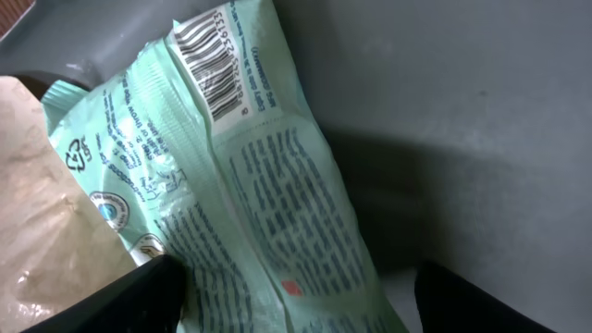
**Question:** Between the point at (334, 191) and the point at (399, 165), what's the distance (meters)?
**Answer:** 0.031 m

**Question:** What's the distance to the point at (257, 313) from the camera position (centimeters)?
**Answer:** 7.9 cm

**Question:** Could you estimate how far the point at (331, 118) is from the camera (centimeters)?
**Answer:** 9.5 cm

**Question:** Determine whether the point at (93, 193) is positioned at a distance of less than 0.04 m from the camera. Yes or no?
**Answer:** no

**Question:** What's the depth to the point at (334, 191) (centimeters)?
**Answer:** 7.5 cm

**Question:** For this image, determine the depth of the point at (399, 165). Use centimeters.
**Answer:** 9.5 cm

